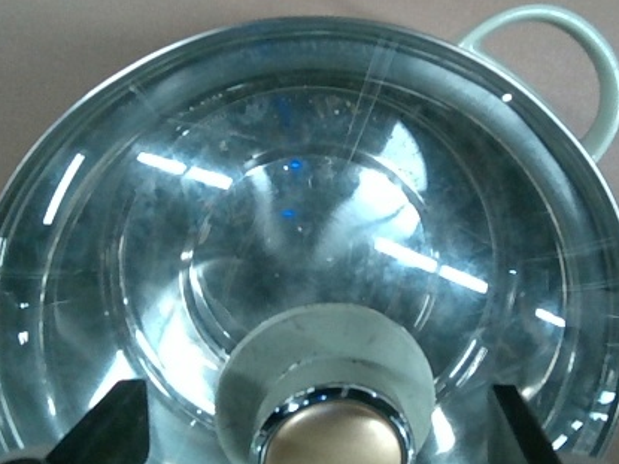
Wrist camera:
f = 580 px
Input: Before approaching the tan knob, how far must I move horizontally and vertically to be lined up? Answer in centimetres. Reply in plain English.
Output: That's 0.4 cm to the right and 0.7 cm down.
